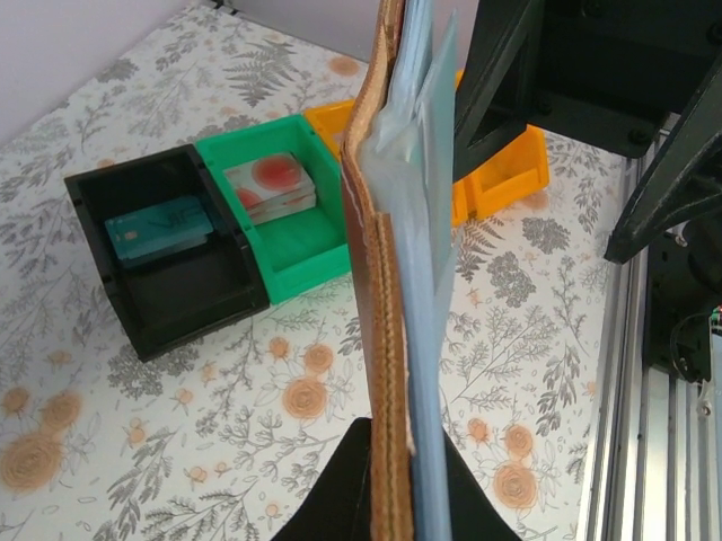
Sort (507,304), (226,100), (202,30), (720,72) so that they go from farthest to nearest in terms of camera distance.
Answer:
(202,30) > (226,100) > (507,304) > (720,72)

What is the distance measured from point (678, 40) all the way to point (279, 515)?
40.3 cm

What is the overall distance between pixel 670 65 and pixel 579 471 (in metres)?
0.389

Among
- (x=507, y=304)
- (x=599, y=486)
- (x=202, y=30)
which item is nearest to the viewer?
(x=599, y=486)

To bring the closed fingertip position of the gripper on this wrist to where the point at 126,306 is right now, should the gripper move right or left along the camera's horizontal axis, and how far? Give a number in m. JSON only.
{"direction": "left", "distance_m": 0.204}

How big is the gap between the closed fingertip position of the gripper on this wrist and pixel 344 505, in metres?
0.036

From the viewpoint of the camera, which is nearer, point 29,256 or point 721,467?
point 721,467

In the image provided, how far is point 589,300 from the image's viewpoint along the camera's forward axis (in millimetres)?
542

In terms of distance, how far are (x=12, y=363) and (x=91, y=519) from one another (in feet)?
0.519

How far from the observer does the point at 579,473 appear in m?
0.435

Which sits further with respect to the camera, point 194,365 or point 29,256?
point 29,256

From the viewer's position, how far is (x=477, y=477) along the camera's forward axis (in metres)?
0.427

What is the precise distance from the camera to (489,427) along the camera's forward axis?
1.482 ft

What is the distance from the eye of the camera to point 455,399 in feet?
1.521

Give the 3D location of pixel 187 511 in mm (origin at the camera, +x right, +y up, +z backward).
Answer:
(-136, -190, -391)

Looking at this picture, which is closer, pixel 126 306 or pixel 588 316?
pixel 126 306

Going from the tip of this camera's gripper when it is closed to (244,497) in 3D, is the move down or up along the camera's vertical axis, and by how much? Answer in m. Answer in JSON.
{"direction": "down", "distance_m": 0.150}

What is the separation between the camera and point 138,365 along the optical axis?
17.76 inches

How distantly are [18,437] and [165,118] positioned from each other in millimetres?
394

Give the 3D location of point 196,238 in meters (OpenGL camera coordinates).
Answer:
(-0.170, 0.033, -0.518)

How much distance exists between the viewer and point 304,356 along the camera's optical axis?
472 mm

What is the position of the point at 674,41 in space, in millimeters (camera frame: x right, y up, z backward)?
(103, 75, -153)

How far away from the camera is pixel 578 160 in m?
0.671

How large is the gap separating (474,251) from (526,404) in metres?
0.182

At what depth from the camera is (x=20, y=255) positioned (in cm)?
50.1

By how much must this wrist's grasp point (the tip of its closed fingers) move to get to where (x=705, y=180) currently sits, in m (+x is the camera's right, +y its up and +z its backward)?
(0.109, 0.065, -0.062)

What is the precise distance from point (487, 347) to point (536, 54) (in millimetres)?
361
